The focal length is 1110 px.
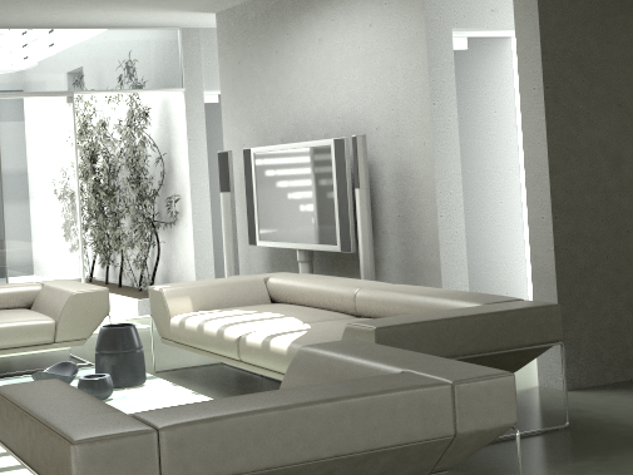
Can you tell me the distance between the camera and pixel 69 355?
8.21 meters

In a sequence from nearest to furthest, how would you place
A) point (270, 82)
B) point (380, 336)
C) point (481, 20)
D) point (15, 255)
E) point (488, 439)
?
point (488, 439)
point (380, 336)
point (481, 20)
point (270, 82)
point (15, 255)

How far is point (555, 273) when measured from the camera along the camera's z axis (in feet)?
20.1

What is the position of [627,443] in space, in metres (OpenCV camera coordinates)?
(1.33, 0.88, 5.02)

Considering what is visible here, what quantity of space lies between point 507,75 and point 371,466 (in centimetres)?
449

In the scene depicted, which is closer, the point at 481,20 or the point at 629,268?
the point at 629,268

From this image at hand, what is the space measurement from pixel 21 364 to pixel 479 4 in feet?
13.2

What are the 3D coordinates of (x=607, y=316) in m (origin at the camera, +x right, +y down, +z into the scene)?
(1.58, 0.42, 6.30)

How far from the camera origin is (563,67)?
613cm

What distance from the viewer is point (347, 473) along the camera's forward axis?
346 centimetres

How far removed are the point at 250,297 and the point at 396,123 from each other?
1487 millimetres

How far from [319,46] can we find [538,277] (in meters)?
2.74

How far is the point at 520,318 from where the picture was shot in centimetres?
518

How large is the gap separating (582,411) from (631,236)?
47.5 inches

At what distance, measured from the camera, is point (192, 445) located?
3119 millimetres

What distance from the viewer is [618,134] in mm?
6321

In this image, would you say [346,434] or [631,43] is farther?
[631,43]

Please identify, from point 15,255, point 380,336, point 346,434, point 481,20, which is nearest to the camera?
point 346,434

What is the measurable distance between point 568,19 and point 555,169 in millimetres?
827

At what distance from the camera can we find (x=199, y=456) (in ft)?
10.3

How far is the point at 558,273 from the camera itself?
241 inches

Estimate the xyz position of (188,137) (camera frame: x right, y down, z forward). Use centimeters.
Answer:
(-121, -95, 1047)
